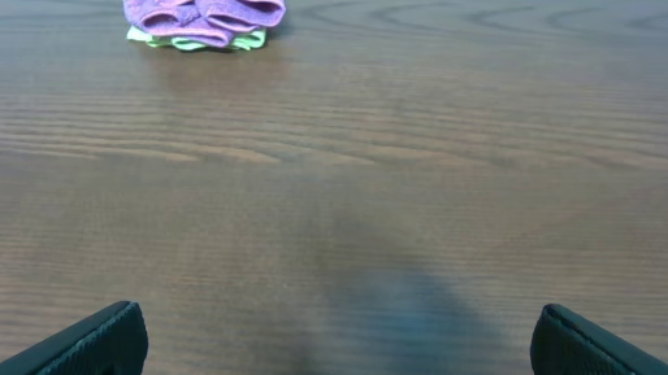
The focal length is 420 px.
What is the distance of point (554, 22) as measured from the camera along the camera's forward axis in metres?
0.485

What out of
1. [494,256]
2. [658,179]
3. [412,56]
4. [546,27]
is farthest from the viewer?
[546,27]

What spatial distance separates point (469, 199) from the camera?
298 millimetres

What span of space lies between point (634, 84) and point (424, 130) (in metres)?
0.230

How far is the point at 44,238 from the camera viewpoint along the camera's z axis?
0.268 m

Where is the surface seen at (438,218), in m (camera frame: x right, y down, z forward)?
(0.071, 0.021, 0.285)

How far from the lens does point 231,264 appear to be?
25.9 centimetres

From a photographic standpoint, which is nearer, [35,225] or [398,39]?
[35,225]

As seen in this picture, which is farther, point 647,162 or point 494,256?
point 647,162

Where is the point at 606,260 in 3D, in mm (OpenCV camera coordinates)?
(172, 46, 265)

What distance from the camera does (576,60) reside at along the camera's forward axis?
429 millimetres

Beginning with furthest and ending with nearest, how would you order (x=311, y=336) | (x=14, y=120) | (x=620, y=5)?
(x=620, y=5) > (x=14, y=120) > (x=311, y=336)

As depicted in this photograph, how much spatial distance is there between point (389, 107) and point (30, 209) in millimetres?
280

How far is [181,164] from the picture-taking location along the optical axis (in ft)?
1.033

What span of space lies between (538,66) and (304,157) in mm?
268

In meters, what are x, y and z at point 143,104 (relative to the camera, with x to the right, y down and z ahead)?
(-0.165, -0.072, 0.363)

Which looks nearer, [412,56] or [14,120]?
[14,120]

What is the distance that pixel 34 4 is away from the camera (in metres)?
0.490

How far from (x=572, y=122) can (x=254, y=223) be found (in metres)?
0.281

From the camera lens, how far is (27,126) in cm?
34.1

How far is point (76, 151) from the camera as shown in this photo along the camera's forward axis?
0.322 meters

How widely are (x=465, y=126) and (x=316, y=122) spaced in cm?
12.5

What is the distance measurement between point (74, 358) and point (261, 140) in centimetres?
27.2
